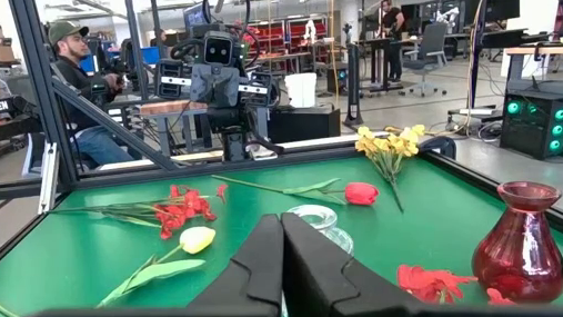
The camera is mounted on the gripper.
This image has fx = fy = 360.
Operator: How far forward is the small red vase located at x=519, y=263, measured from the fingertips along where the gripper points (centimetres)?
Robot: Something like 16.7 centimetres.
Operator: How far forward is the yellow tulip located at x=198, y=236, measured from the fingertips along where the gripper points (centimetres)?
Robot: Something like 31.9 centimetres.
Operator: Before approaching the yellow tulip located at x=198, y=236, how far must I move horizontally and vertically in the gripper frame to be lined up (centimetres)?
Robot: To center the yellow tulip located at x=198, y=236 on the tool axis, the gripper moves 6.2 centimetres to the left and 19.2 centimetres down.
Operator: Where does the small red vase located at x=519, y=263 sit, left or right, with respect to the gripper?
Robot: From what I can see, right.
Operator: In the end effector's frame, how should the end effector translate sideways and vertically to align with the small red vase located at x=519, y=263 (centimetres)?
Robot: Go 23.7 centimetres to the right and 12.8 centimetres down.
